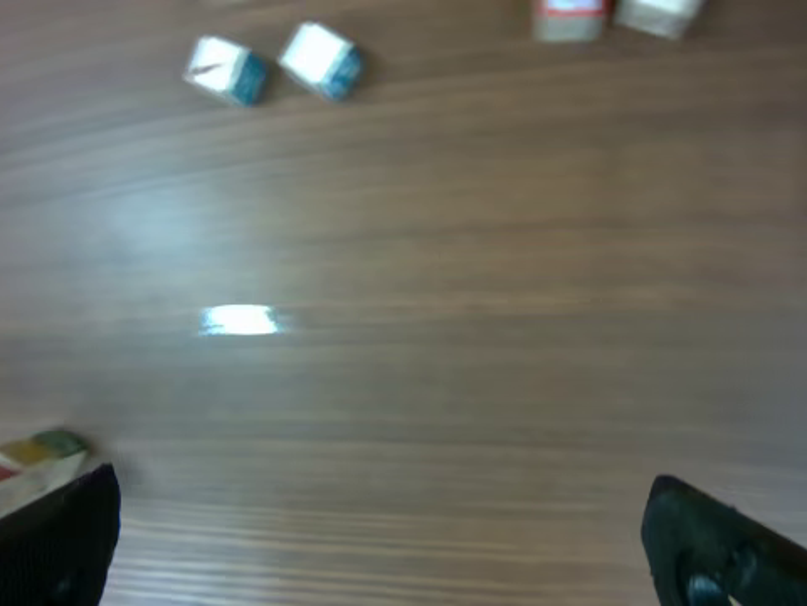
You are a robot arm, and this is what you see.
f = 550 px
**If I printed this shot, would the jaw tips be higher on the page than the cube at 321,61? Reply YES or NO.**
NO.

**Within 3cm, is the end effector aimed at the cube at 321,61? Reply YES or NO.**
NO

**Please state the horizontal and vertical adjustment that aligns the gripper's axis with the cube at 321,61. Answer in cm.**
Move the gripper 3.9cm left and 6.6cm up.

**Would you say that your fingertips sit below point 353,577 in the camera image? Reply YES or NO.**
NO.

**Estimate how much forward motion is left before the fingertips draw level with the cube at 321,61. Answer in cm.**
Something like 29.5cm.

